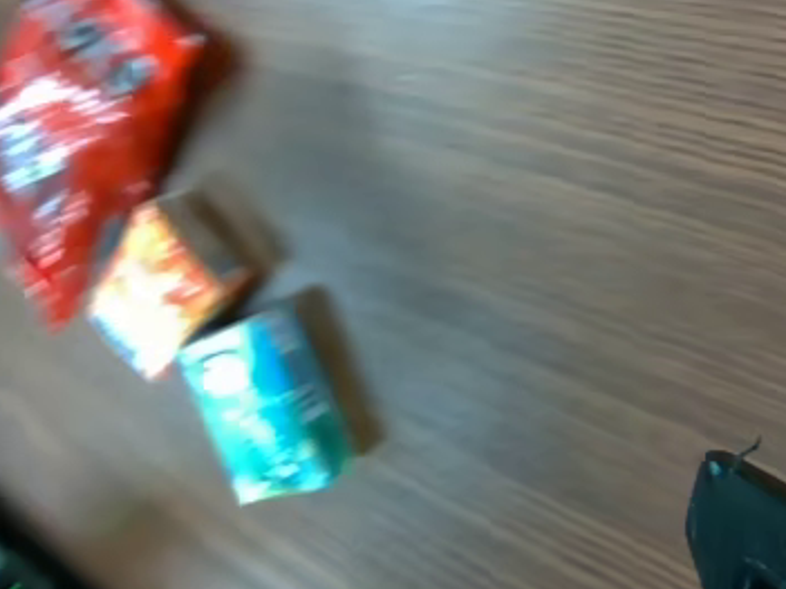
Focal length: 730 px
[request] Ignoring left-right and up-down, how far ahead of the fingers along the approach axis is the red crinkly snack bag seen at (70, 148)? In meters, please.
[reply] 0.225
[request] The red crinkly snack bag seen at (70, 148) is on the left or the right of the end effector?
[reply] left
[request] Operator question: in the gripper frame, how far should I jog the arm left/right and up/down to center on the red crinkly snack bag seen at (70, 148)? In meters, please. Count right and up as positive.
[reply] (-0.118, -0.032)
